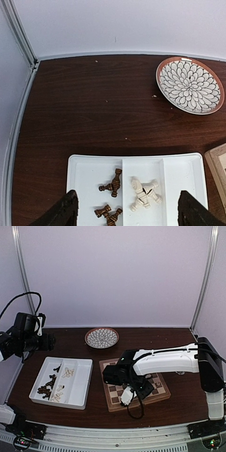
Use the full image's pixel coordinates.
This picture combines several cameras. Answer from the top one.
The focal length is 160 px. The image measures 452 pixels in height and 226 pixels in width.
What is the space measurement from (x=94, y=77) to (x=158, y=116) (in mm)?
210

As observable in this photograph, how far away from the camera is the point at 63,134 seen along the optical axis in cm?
36.0

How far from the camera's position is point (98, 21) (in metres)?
0.422

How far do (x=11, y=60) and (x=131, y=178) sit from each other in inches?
18.58

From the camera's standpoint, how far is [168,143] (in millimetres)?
342

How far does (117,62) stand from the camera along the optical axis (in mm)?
478

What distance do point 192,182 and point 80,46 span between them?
51.5 centimetres

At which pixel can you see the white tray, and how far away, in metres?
(184, 165), 0.309 metres

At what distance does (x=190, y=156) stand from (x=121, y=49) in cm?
40.3

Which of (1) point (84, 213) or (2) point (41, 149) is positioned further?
(2) point (41, 149)

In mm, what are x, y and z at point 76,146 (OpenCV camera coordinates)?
(-82, 75, 346)

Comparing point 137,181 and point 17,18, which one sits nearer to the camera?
point 137,181

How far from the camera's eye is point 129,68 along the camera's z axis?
462 mm

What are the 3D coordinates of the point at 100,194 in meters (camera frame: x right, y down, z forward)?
(-0.027, 0.161, 0.287)

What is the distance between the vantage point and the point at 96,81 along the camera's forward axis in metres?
0.439

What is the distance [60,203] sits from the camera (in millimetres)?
74

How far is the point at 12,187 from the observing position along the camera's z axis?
0.296 m

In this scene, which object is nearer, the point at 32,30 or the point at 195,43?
the point at 32,30
